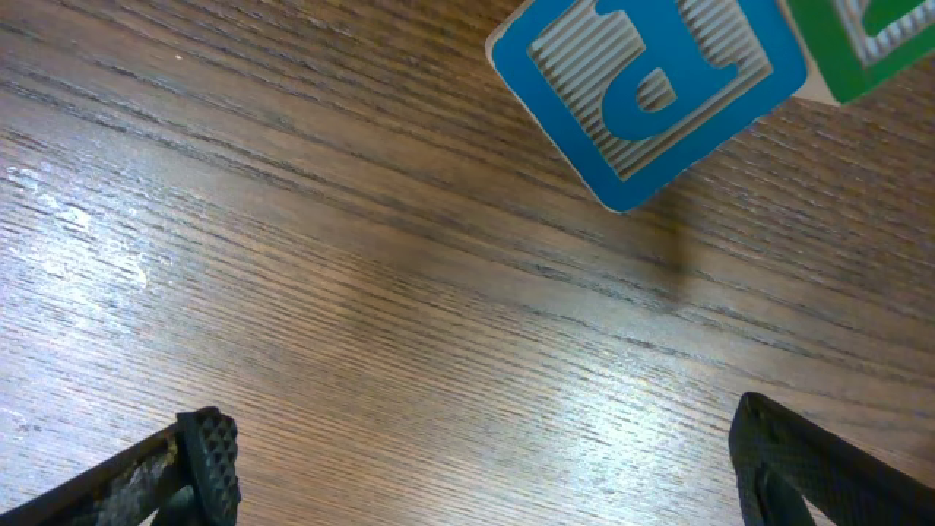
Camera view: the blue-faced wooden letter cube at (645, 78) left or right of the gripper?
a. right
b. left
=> a.
